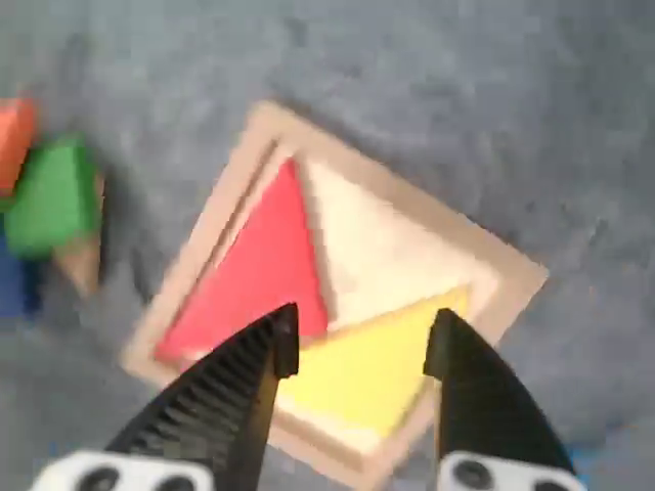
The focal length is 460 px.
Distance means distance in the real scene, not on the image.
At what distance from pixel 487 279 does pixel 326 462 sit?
4.01 inches

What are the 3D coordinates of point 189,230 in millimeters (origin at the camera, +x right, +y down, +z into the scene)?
(-57, -6, 178)

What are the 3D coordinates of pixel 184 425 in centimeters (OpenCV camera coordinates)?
(-2.7, 3.2, 8.3)

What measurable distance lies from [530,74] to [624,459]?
17.0 cm

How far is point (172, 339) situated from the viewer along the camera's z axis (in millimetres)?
182

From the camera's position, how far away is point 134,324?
18.8 centimetres

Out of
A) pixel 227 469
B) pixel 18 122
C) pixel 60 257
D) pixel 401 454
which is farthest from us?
pixel 401 454

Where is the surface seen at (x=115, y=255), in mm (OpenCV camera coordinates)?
(-87, 4, 180)

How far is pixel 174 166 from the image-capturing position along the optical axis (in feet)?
0.564

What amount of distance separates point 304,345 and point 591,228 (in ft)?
0.392

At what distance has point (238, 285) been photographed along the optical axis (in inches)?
6.89

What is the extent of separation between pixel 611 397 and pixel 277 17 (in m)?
0.200

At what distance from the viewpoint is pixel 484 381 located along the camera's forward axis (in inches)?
3.85

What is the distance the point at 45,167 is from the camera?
0.159 meters

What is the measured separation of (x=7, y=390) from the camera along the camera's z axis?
0.646 ft

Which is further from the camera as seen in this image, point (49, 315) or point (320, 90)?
point (49, 315)

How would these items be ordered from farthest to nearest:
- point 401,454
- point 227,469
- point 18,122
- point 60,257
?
point 401,454 → point 60,257 → point 18,122 → point 227,469

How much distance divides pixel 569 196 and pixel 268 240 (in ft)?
0.371

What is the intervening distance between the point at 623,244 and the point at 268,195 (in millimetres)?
136

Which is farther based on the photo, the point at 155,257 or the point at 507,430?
the point at 155,257

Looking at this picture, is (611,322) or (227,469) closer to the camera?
(227,469)

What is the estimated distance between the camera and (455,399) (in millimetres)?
92

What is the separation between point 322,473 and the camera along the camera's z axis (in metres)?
0.197
